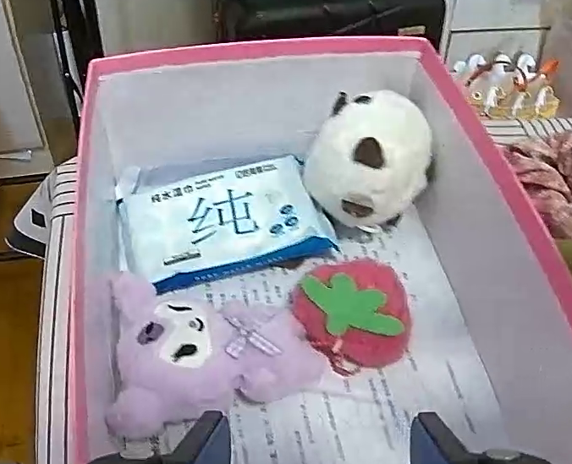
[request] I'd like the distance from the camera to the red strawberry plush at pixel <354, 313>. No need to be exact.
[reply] around 13 inches
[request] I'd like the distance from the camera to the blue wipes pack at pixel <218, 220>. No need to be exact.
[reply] around 15 inches
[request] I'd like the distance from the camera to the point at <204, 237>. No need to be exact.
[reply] around 15 inches
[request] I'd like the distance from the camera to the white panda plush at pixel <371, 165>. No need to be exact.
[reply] around 14 inches
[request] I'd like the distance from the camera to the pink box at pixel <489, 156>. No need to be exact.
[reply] around 12 inches
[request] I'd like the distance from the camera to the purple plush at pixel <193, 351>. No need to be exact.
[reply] around 12 inches
